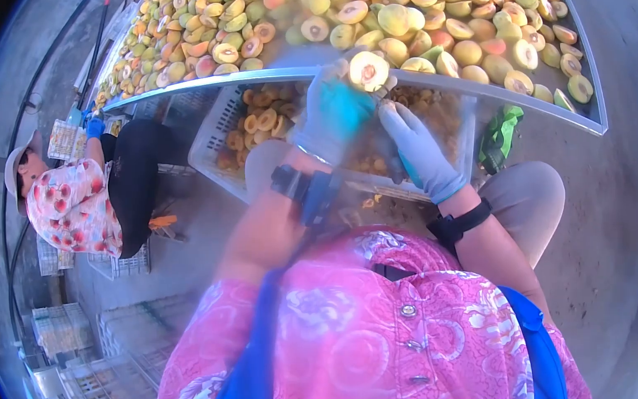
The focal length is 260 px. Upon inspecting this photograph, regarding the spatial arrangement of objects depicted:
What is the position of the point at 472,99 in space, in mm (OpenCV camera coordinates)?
(347, -241, 483)

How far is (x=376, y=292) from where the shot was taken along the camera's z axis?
0.719 ft

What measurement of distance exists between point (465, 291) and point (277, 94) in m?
0.768

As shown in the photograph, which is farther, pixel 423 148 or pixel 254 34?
pixel 254 34

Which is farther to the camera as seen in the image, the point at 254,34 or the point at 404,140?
the point at 254,34

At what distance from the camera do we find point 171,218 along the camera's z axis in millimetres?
1093

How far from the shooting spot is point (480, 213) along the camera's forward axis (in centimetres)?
27.8

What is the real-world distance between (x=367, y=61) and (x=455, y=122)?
0.405 meters

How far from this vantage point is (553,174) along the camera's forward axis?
0.258m

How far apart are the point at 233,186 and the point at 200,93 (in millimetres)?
649

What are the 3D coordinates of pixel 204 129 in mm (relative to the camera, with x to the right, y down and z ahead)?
(-381, -228, 754)

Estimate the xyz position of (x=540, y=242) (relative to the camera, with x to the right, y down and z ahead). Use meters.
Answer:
(0.330, 0.062, 0.272)

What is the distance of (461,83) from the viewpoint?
13.70 inches

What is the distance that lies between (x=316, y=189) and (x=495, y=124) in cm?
47.5

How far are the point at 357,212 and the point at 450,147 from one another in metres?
0.347

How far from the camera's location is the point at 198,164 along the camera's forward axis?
0.760 meters

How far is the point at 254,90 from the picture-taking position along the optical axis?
83.6cm

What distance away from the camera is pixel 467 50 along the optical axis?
0.358 meters

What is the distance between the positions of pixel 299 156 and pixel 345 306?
202mm

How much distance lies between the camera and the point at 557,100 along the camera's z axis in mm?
284
